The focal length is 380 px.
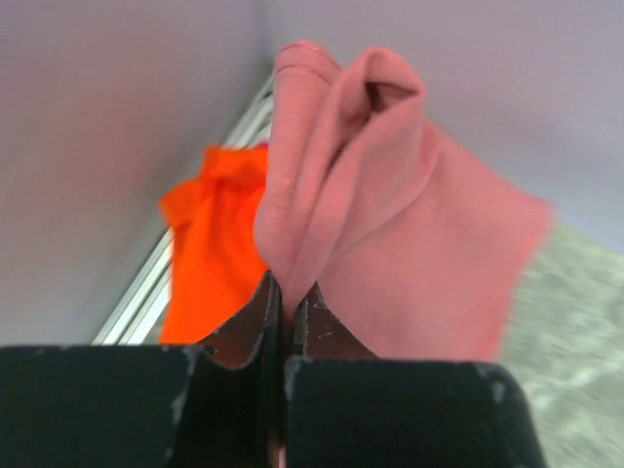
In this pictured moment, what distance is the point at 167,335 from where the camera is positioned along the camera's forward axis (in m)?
0.271

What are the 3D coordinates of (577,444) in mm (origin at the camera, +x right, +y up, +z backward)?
(224, -174, -317)

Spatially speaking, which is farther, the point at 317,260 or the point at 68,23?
the point at 68,23

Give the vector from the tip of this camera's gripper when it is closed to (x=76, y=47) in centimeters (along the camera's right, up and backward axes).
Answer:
(-10.3, 10.5, -2.6)

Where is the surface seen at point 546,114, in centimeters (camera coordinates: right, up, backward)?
(16.1, 8.3, -25.7)

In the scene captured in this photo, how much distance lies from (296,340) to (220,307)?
197 mm

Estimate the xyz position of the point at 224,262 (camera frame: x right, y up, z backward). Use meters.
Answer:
(-0.062, -0.019, -0.275)

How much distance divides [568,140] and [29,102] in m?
0.323

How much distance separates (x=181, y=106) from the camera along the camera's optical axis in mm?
278

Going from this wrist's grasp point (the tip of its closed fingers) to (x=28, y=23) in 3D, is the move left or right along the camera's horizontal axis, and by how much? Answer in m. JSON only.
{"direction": "left", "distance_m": 0.107}

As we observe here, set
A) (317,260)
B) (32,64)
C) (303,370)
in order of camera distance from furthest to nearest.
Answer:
(32,64) > (317,260) > (303,370)

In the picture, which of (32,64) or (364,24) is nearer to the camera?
(32,64)

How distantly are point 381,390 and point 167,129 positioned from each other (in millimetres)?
283

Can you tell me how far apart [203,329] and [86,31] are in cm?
18.8

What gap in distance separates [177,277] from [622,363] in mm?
381

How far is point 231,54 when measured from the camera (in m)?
0.300

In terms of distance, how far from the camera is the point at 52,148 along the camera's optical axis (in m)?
0.193

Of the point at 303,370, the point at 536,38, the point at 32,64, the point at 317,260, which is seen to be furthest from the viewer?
the point at 536,38

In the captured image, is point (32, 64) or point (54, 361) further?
point (32, 64)

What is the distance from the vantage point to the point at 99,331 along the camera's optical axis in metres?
0.332

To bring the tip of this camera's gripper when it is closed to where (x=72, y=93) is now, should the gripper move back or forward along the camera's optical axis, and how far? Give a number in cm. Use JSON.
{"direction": "forward", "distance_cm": 3.7}

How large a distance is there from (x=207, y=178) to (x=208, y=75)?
0.078 meters

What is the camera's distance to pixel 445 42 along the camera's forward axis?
9.76 inches

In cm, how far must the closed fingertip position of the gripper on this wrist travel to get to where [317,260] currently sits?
3.3

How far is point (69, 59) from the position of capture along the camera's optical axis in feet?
0.576

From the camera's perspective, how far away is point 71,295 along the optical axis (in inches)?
10.96

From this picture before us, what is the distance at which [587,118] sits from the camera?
24.2 centimetres
